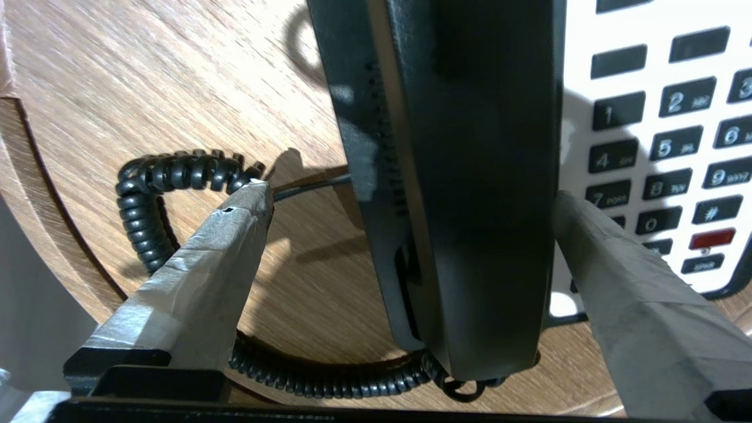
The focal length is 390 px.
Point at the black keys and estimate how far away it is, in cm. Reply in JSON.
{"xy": [675, 153], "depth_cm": 13.4}
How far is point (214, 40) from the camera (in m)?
0.153
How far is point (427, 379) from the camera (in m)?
0.206
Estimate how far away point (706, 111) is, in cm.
12.7
